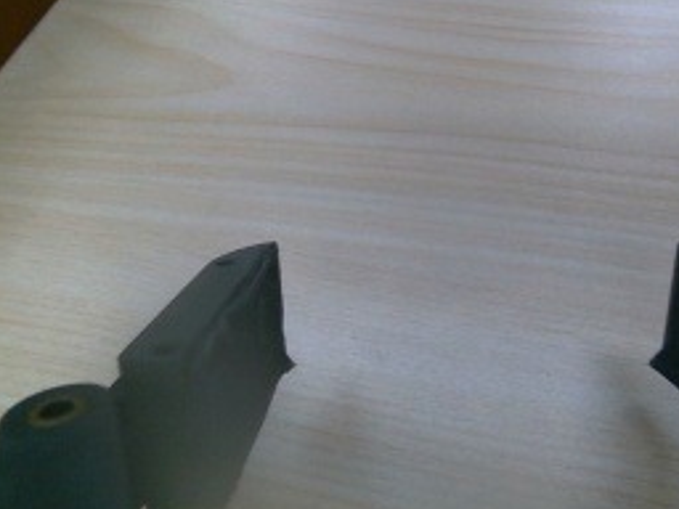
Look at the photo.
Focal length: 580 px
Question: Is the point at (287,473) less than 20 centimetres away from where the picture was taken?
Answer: Yes

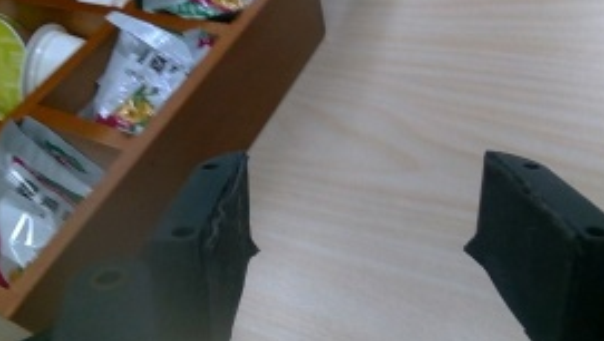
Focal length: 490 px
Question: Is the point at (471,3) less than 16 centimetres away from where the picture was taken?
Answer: No

